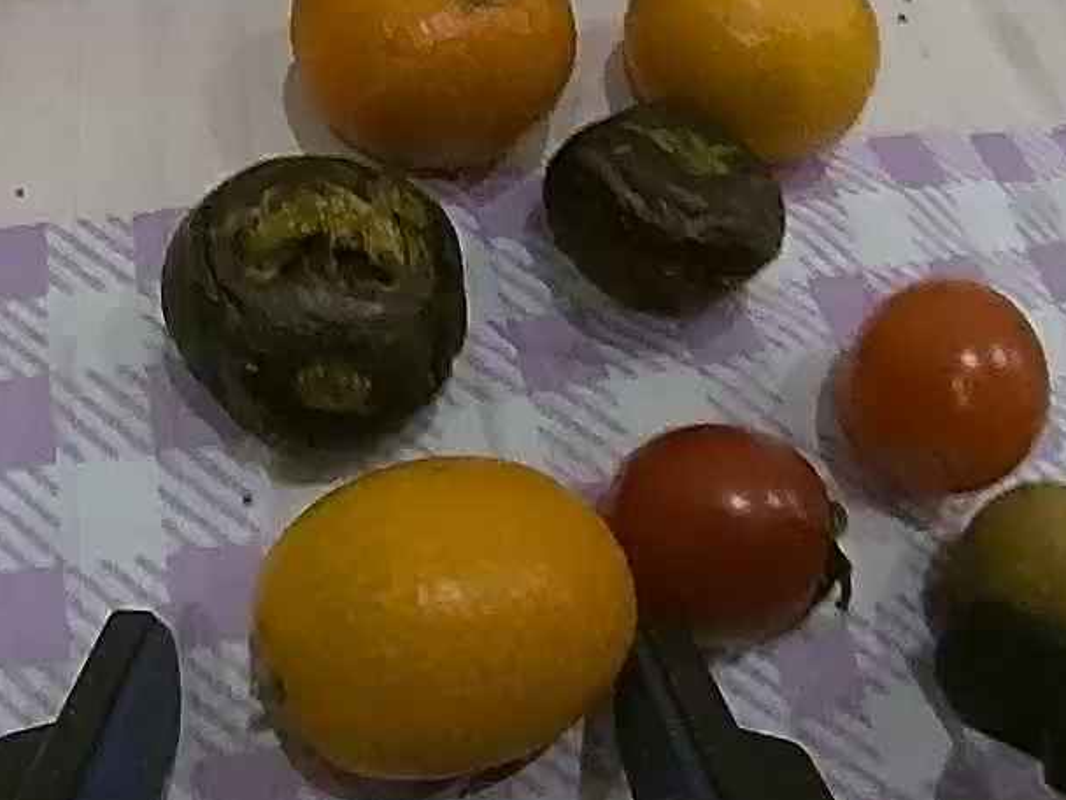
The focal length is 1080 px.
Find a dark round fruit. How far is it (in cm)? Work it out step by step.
Pixel: (312, 290)
Endpoints: (162, 302), (465, 302)
Size in pixels = 465 − 162 = 303 px
Real size ≈ 3.8 cm
Depth = focal length × real size ÷ size in pixels = 1080 × 3.8 ÷ 303 = 13.5 cm
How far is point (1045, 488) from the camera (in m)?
0.129
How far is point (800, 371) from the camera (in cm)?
15.7
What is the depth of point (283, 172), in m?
0.135
